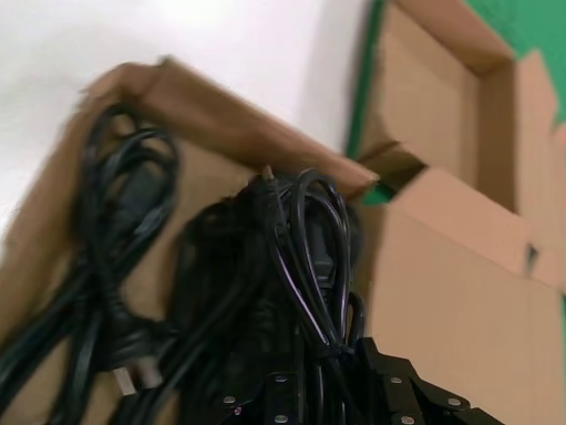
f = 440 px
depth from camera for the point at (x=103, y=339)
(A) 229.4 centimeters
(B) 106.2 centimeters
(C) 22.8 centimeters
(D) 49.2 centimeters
(C) 22.8 centimeters
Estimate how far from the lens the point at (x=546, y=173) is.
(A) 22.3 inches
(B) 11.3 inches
(A) 22.3 inches
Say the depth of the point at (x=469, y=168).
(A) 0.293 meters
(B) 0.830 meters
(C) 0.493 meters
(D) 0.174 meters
(C) 0.493 meters
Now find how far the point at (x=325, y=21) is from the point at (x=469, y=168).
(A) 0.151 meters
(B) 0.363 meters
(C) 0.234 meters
(C) 0.234 meters
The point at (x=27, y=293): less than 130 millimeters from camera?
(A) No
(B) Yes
(A) No
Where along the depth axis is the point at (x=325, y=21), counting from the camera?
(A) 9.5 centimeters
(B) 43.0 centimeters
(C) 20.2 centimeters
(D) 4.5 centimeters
(B) 43.0 centimeters
